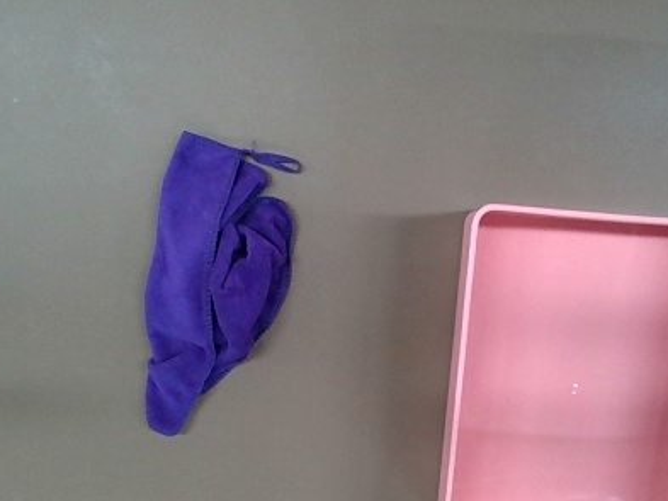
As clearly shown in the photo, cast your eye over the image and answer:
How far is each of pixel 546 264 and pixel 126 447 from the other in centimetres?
40.6

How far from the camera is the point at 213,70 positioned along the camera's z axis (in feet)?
1.81

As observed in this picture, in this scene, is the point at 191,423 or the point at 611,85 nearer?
the point at 611,85

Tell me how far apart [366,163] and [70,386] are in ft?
1.07

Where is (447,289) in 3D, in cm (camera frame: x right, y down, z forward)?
(9.8, 3.4, 55.8)

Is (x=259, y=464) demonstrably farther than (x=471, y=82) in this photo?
Yes

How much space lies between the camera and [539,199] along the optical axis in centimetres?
54.5

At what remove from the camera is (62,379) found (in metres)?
0.59

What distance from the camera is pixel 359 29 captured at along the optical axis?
540 millimetres

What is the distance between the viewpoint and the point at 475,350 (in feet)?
1.84

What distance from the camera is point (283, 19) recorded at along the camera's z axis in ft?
1.78

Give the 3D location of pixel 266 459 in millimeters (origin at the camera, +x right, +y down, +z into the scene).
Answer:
(-61, 190, 588)

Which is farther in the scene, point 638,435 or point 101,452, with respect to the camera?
point 101,452

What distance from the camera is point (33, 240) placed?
0.58 m

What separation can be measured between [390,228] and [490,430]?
202 millimetres

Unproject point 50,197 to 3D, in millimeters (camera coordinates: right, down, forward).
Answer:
(-235, -42, 571)

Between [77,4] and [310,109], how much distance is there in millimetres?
198

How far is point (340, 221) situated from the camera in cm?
55.9

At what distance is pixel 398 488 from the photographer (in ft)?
1.91

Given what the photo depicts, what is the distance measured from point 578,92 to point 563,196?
84 mm

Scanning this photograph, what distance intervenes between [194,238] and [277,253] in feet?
0.22
